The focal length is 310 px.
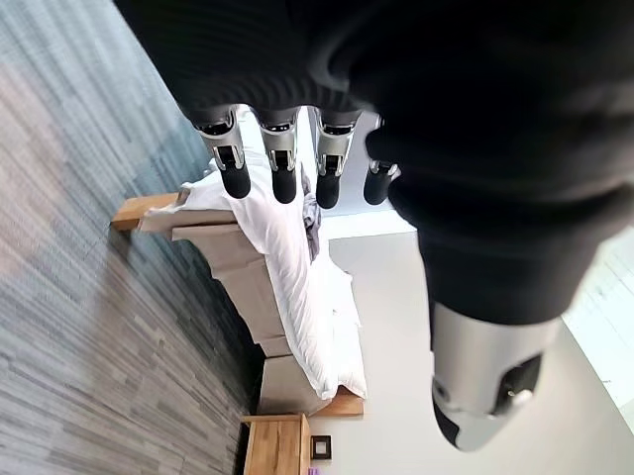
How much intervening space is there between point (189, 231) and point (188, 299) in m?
0.376

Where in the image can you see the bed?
(297, 288)

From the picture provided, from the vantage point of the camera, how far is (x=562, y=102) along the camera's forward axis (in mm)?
44

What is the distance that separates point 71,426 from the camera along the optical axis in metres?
0.744

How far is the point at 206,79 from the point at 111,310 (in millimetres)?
974

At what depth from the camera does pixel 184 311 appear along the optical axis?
1.165 m

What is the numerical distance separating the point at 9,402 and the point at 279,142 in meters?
0.837

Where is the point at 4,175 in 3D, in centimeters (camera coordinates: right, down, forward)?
(-61.0, -15.2, 58.9)

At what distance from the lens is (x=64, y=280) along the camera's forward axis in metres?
0.735

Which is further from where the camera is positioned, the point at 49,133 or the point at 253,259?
the point at 253,259

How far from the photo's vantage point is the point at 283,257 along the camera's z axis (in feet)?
3.267

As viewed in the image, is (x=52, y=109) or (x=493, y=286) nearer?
(x=493, y=286)

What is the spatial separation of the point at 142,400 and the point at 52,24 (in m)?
0.993

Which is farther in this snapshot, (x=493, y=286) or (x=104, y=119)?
(x=104, y=119)

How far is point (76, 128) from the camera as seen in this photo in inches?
29.02

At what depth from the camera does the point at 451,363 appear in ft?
0.260

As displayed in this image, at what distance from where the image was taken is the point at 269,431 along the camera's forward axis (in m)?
1.779

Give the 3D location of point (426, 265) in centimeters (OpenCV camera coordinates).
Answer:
(2.5, 0.3, 7.7)
